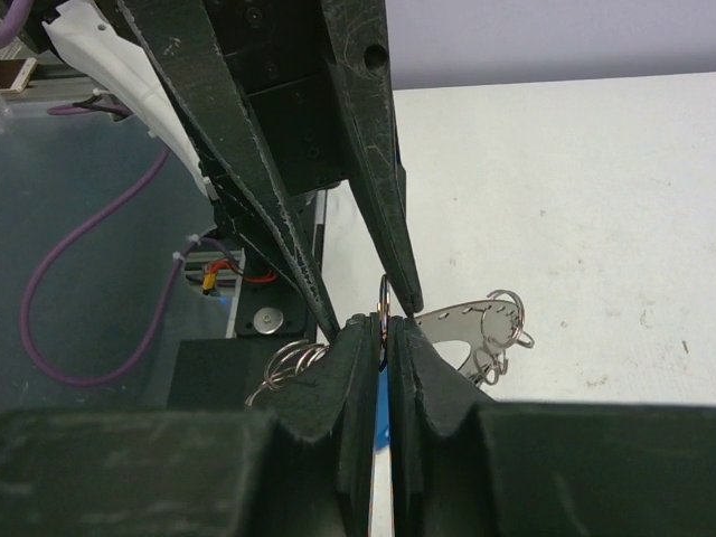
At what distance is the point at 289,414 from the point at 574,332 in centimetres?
43.1

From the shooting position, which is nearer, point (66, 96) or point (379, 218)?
point (379, 218)

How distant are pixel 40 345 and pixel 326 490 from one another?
1.807 ft

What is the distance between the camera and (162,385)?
46.8cm

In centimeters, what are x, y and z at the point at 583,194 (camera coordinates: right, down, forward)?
(25.6, -8.5, 53.3)

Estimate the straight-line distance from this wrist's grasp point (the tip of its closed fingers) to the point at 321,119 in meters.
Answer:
0.071

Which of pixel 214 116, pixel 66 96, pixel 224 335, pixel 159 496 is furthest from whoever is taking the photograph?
pixel 66 96

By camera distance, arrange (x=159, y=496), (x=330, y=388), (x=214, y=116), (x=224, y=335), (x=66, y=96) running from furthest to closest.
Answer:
(x=66, y=96)
(x=224, y=335)
(x=214, y=116)
(x=330, y=388)
(x=159, y=496)

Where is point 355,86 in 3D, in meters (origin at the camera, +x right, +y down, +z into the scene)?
(-0.001, -0.056, 0.150)

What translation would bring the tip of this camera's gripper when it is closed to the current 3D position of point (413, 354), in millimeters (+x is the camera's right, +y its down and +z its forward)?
(5, 1, -40)

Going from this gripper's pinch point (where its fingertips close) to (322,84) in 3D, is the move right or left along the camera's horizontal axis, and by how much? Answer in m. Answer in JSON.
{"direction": "left", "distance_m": 0.019}

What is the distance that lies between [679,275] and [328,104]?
0.456m

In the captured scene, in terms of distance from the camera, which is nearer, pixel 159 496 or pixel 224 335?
pixel 159 496

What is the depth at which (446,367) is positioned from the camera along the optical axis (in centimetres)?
10.0

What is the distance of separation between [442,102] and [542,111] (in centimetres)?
13.0

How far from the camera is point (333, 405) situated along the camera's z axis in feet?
0.267

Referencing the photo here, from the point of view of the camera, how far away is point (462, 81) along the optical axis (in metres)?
0.669

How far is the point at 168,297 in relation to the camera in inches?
20.50

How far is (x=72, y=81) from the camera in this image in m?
0.745

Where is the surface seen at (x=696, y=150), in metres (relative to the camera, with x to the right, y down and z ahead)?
(0.405, -0.142, 0.549)

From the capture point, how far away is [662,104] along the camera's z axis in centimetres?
59.6

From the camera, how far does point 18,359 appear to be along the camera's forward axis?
0.504 m

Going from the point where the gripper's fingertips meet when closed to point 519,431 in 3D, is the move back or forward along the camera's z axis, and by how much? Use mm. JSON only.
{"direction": "back", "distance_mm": 116}

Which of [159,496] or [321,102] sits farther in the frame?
[321,102]

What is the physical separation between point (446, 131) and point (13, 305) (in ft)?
1.738

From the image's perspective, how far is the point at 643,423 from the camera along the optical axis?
32 millimetres

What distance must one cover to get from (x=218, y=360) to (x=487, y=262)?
28.4cm
